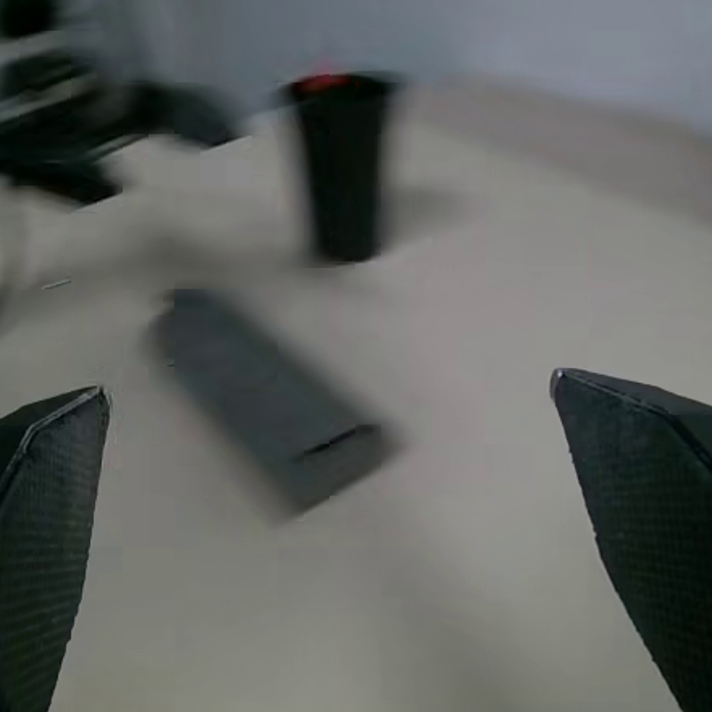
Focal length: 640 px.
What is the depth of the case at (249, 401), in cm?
34.8
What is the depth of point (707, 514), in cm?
6.6
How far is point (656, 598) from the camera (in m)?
0.07
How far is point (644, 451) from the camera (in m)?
0.08
